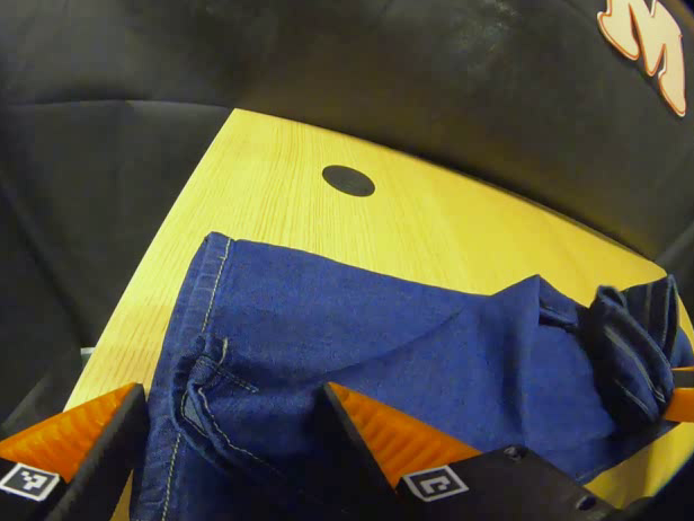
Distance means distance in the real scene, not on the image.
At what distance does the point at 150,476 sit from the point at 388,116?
409 millimetres

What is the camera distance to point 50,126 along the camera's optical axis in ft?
0.965

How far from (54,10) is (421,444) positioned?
1.637ft

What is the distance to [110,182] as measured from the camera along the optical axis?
0.371m

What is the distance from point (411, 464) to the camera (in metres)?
0.094

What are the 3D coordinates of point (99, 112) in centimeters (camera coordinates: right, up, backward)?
(-27.0, 19.8, -30.7)

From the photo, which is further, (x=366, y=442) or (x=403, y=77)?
(x=403, y=77)

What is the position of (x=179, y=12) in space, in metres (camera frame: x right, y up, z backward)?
(-0.143, 0.288, -0.255)

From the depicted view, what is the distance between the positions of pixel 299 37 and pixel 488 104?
0.228 meters

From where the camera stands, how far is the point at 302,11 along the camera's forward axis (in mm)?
277

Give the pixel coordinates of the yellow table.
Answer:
(290, 186)

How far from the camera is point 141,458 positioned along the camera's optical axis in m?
0.099

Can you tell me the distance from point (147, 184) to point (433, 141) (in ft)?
1.177

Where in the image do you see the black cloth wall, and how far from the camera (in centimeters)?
(211, 6), 25.7 centimeters

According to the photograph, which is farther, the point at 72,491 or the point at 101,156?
the point at 101,156

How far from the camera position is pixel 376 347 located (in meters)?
0.176

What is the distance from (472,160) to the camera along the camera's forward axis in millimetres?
426

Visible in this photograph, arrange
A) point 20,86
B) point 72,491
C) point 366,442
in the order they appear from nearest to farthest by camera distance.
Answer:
point 72,491 < point 366,442 < point 20,86

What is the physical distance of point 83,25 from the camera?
0.226 m
